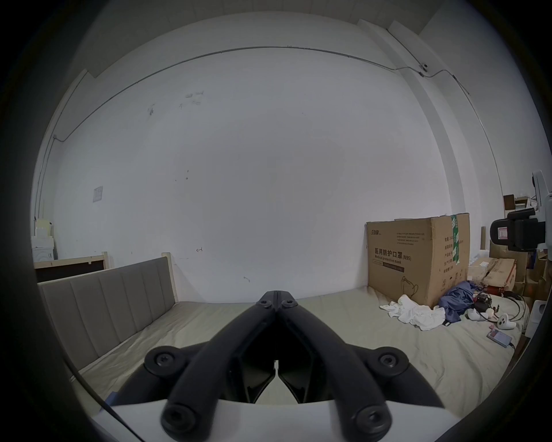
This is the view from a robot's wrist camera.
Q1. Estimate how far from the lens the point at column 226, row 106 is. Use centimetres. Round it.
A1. 116 centimetres

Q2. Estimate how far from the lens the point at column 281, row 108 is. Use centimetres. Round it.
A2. 118 centimetres

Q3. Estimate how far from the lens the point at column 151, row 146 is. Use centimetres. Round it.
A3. 112 centimetres

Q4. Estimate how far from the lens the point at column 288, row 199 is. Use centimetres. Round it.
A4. 113 centimetres

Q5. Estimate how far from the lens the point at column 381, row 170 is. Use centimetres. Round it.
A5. 117 centimetres

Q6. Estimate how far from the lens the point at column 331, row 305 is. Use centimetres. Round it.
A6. 89 centimetres

